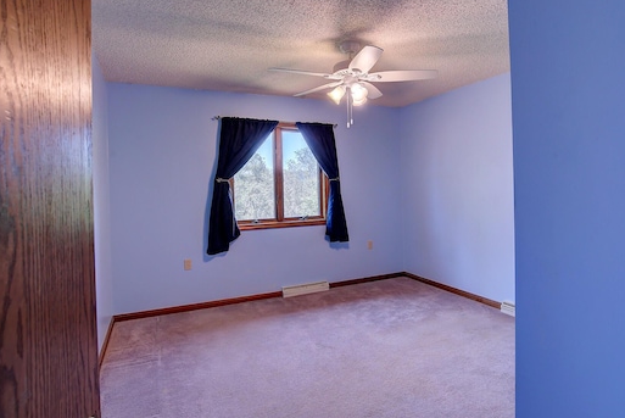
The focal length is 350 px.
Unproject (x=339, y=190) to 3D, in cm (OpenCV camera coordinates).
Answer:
(35, -24, 444)

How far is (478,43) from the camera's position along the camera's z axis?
2.60 metres

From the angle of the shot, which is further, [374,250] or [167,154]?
[374,250]

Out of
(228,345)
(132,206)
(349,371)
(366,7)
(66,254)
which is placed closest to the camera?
(66,254)

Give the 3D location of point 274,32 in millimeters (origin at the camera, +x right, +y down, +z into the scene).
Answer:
(-259, -1227, 2390)

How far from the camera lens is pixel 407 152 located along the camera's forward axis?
4809mm

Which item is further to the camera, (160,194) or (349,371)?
(160,194)

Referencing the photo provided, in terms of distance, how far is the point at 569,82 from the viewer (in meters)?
0.91

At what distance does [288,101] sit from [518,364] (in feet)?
12.1

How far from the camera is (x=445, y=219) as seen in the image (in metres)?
4.27

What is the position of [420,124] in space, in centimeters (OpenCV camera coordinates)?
(143, -111, 454)

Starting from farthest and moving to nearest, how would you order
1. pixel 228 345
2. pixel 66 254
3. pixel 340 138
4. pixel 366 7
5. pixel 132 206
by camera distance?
pixel 340 138, pixel 132 206, pixel 228 345, pixel 366 7, pixel 66 254

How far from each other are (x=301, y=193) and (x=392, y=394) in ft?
8.79

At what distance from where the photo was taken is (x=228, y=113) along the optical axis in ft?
13.0

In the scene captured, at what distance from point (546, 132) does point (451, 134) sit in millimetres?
3321

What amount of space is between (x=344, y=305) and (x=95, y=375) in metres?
3.26

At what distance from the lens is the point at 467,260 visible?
4000 mm

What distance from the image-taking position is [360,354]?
9.09ft

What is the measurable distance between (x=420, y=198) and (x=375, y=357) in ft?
8.23

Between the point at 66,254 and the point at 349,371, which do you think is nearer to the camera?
the point at 66,254

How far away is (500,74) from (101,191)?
3856mm

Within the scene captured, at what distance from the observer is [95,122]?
2.71m

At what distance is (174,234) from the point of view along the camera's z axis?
3.83 meters
